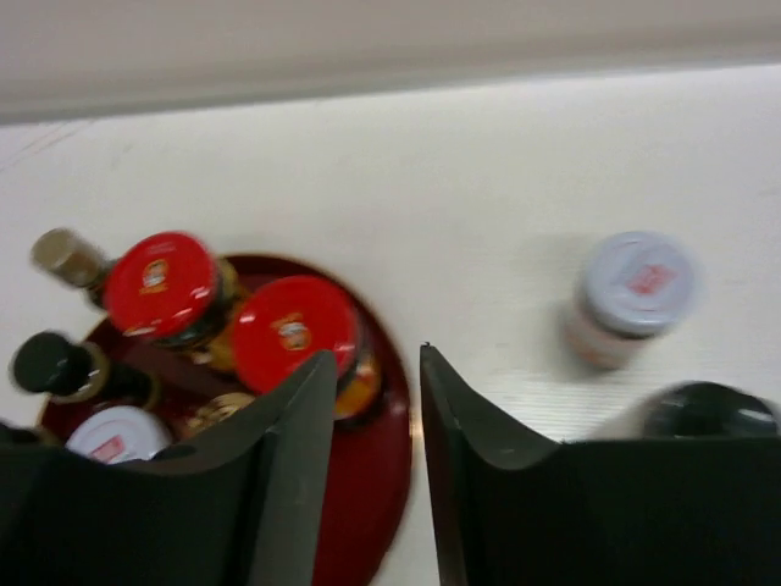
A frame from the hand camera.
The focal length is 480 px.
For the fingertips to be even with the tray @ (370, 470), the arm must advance 4 centimeters.
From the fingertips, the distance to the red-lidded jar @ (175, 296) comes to 16 centimeters.
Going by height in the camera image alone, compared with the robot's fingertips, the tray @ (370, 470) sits lower.
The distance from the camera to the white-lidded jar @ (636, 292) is 27 centimeters.
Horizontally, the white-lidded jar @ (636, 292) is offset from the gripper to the right.
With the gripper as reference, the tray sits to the left.
